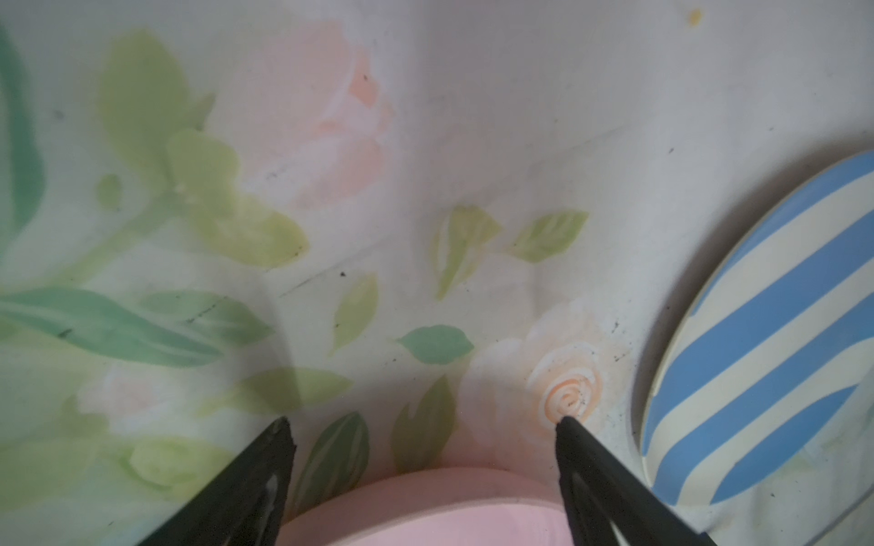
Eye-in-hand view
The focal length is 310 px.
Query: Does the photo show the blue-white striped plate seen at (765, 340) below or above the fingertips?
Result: above
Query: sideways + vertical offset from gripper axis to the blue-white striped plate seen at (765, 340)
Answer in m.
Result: 0.185 right / 0.022 down
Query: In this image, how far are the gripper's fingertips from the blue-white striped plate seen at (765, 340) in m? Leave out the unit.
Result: 0.199
